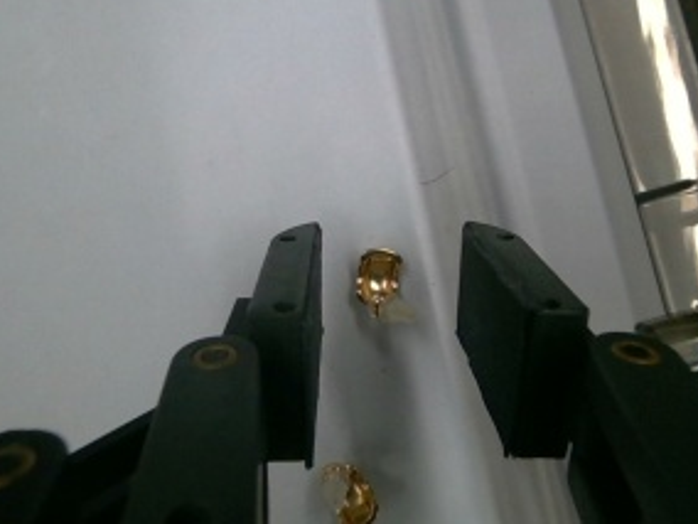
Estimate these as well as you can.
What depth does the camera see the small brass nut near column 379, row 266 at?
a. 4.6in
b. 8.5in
a. 4.6in
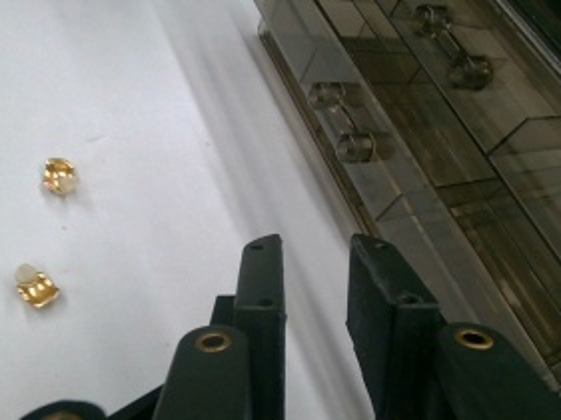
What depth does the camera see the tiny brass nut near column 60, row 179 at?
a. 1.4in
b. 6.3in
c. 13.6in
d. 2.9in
b. 6.3in
